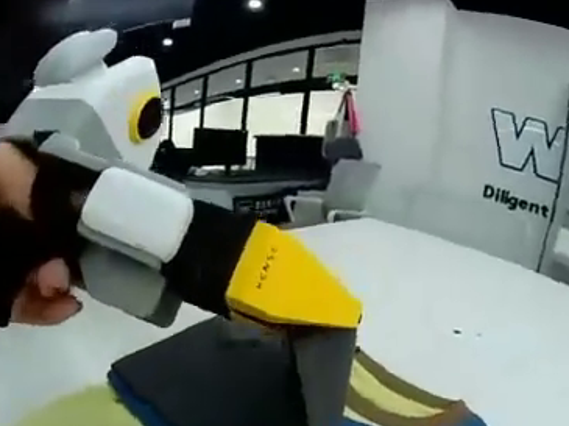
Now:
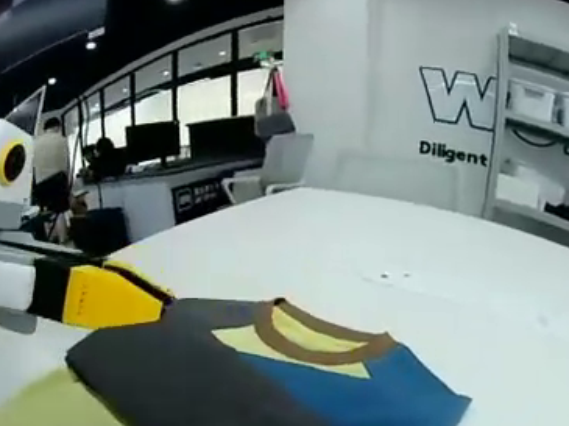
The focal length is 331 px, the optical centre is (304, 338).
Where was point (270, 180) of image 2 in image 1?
[332, 204]
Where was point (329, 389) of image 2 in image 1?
out of view
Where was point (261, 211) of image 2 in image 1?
[329, 238]
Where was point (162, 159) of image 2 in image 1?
[226, 167]
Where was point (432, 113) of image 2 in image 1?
[499, 157]
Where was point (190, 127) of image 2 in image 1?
[258, 138]
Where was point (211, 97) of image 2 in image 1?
[281, 112]
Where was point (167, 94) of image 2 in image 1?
[238, 102]
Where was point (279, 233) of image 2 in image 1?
[349, 266]
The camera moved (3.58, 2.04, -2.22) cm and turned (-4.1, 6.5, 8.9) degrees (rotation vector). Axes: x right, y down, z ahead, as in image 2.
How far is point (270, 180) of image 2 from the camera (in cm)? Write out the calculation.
Match in image 1: (332, 204)
Lens distortion: too large to triangulate
Depth: about 208.3 cm
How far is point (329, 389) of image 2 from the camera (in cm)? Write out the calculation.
Match in image 1: out of view, so can't triangulate
Depth: about 24.7 cm
